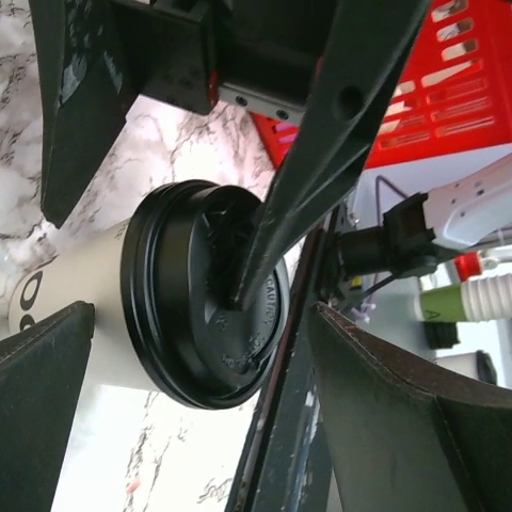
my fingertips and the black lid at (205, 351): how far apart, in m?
0.014 m
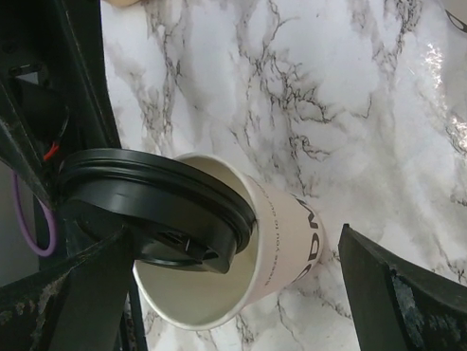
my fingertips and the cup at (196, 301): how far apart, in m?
0.064 m
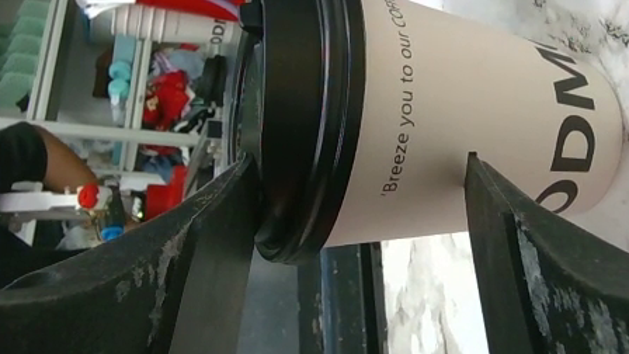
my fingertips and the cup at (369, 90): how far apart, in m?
0.028 m
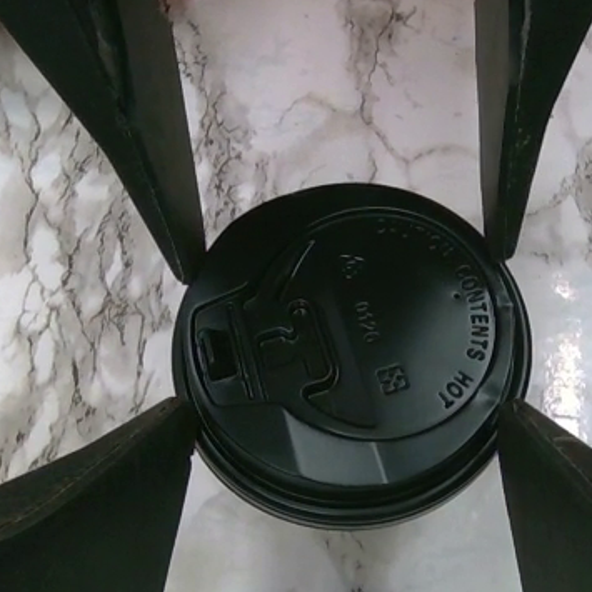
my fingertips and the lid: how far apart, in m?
0.021 m
